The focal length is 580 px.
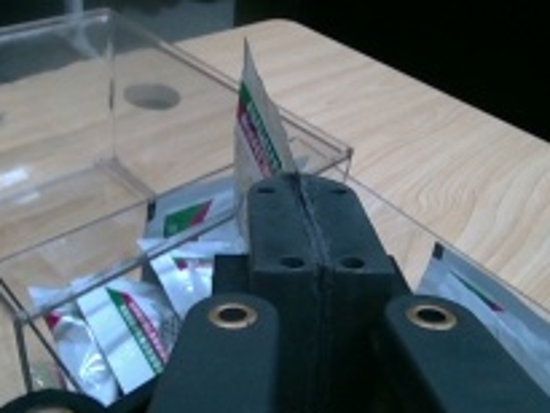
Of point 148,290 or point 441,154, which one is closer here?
point 148,290

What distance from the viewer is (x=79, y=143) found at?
1.226 feet

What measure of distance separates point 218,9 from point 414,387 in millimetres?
2397

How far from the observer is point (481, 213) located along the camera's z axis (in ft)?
1.39

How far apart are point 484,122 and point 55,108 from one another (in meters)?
0.37

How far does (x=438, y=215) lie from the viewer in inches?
16.23

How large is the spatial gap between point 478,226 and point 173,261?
0.27 m

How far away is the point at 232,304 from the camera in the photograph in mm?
74

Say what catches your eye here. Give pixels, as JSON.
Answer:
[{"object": "white sachet", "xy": [256, 124]}]

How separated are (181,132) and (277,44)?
311mm

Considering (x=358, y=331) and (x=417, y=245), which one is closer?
(x=358, y=331)

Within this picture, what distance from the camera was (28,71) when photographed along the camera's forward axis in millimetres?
318

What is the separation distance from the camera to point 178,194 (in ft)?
0.73

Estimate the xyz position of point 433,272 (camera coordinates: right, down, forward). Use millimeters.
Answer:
(59, 25, 225)

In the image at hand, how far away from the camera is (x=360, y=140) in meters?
0.48

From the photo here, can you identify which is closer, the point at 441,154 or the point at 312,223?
the point at 312,223

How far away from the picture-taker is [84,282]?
0.17 metres

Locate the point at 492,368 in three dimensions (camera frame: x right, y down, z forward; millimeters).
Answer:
(23, 18, 65)
